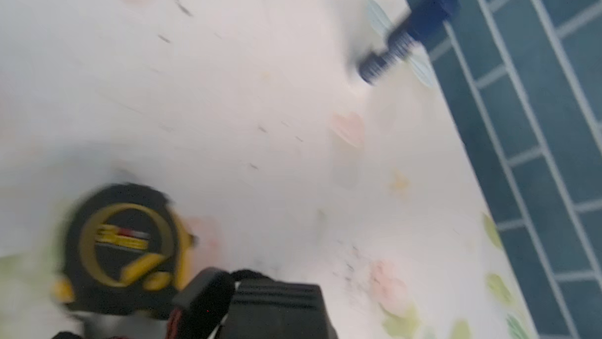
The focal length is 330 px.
is the tape measure thinner than 4cm across
Answer: No.
What distance is the tape measure from the camera at?
Answer: 16cm.
